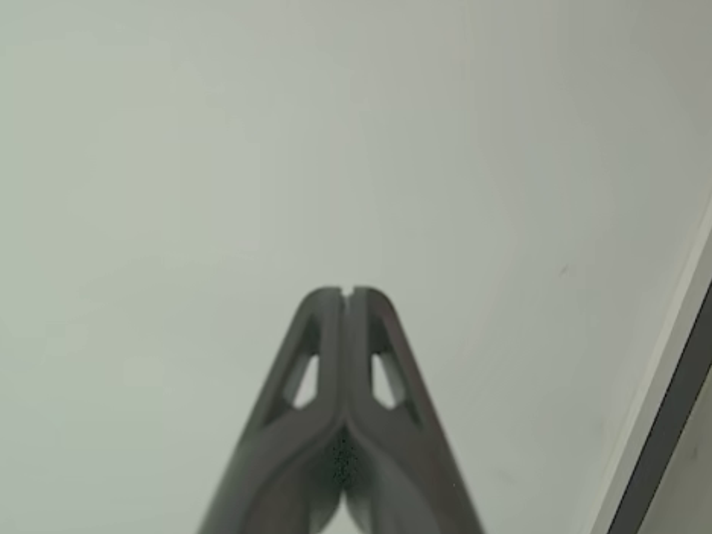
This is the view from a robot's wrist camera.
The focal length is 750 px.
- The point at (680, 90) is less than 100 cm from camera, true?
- yes
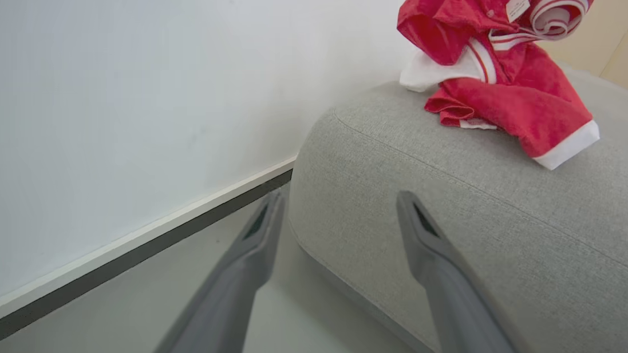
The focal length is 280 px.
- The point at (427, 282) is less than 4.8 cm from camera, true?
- no
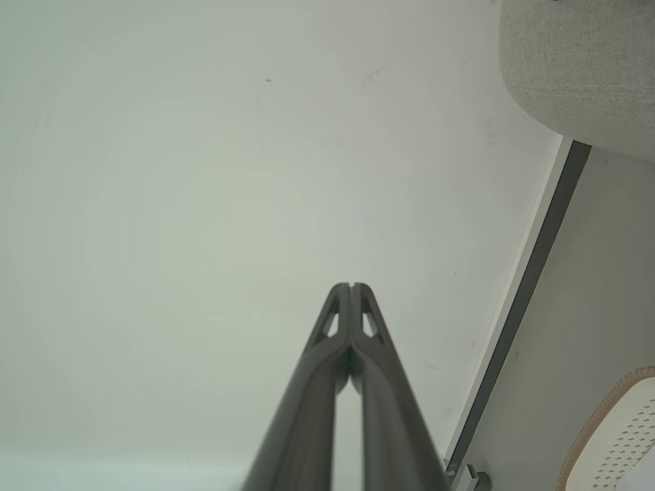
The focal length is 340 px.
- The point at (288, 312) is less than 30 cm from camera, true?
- no
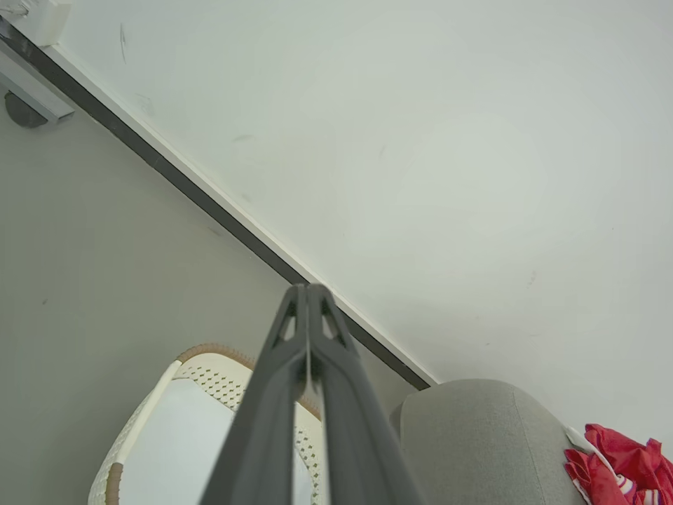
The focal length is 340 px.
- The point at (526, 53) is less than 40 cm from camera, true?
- no
